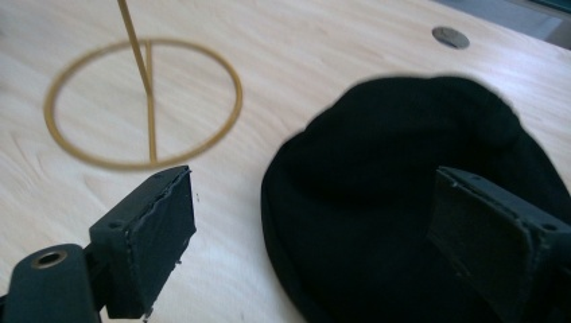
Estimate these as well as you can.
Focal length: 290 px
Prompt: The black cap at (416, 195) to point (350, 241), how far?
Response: As the crow flies, the black cap at (416, 195) to point (350, 241) is 42 mm.

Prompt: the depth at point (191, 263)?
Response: The z-distance from the camera to point (191, 263) is 182 mm.

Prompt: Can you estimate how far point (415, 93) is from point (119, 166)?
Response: distance from point (119, 166) to point (415, 93) is roughly 203 mm

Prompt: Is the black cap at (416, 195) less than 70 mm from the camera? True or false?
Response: False.

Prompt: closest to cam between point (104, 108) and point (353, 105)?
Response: Of point (353, 105) and point (104, 108), the one nearer the lens is point (353, 105).

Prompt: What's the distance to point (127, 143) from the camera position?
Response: Point (127, 143) sits 227 mm from the camera.

